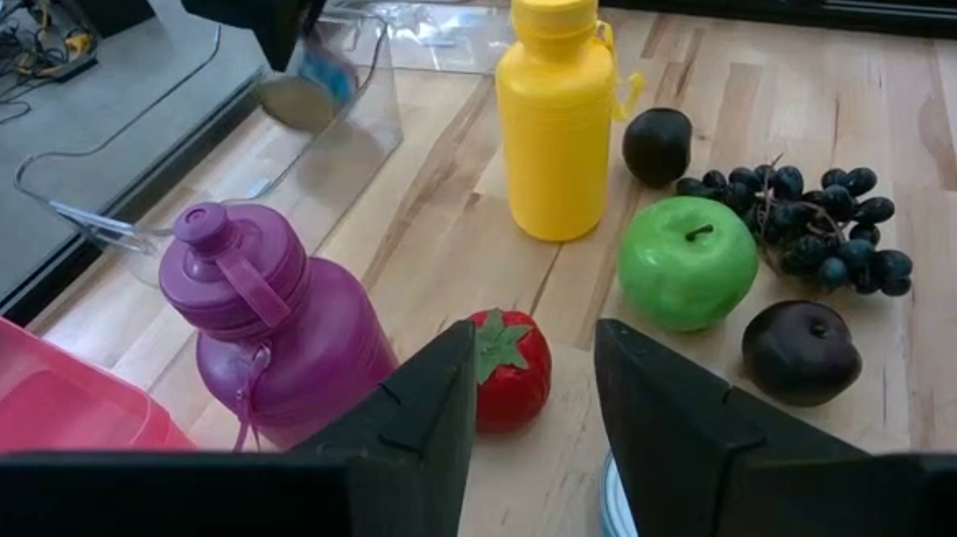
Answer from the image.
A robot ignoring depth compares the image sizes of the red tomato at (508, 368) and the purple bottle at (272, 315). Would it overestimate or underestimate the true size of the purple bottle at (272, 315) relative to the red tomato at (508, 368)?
Overestimate
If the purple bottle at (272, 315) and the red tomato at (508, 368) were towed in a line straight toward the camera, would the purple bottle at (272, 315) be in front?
Yes
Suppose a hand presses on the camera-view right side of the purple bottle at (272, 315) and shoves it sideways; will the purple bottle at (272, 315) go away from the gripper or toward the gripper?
Away from the gripper
